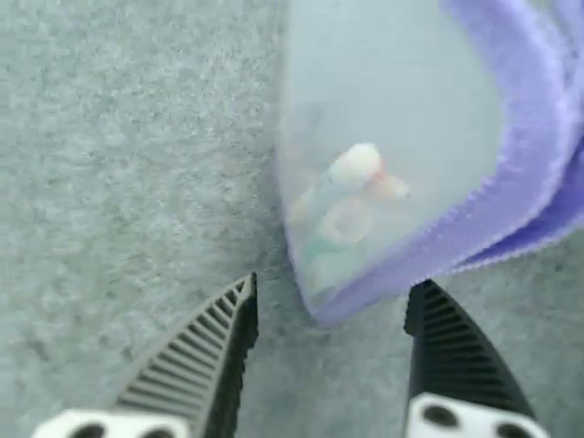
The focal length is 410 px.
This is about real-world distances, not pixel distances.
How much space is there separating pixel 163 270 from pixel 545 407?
0.807 feet

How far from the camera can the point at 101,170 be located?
0.872 feet

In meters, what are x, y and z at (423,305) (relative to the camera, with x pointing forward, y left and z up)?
(0.106, -0.034, -0.022)

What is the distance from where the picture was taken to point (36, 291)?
9.27 inches

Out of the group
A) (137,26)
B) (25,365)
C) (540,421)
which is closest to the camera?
(25,365)

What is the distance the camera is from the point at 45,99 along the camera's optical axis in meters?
0.278

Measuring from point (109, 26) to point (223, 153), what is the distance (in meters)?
0.134

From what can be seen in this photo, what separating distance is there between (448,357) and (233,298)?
2.21 inches

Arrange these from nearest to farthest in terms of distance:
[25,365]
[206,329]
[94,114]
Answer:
1. [206,329]
2. [25,365]
3. [94,114]

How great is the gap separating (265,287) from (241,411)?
2.72 inches

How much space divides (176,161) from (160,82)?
0.210 feet

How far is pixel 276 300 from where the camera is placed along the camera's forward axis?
25.1 cm

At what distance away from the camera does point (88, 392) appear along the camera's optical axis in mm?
222

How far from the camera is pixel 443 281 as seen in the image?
27.0 centimetres

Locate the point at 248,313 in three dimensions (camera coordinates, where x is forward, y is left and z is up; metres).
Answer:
(0.115, 0.012, -0.027)

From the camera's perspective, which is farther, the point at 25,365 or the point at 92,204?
the point at 92,204

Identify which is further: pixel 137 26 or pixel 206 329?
pixel 137 26

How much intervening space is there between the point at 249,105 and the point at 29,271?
176 mm

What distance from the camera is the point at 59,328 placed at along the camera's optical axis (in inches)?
9.08

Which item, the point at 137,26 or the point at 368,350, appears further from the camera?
the point at 137,26

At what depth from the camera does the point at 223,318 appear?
4.05 inches

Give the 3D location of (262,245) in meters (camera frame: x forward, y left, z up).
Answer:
(0.262, 0.018, -0.017)

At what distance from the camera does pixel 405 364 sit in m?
0.248
